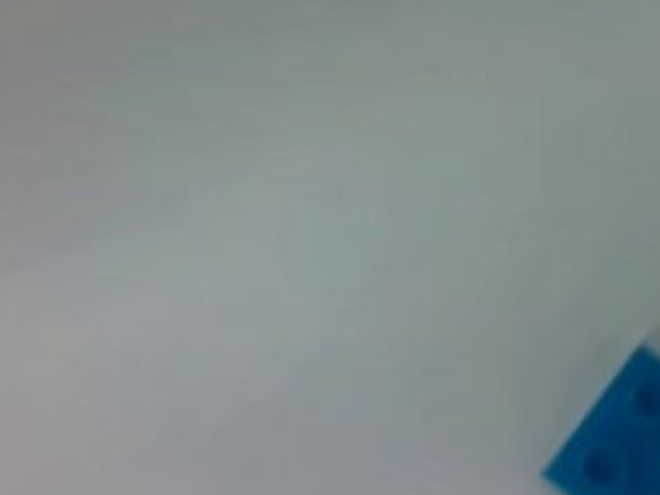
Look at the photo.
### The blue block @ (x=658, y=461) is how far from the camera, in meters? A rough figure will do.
roughly 0.23 meters

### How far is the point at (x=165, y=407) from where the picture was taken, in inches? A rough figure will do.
roughly 10 inches

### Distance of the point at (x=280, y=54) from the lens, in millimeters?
roughly 256 millimeters

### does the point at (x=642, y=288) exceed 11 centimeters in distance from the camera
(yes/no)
yes

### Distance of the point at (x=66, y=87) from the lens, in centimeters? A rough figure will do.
roughly 26 centimeters

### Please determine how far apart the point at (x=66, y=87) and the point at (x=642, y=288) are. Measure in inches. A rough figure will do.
roughly 5 inches

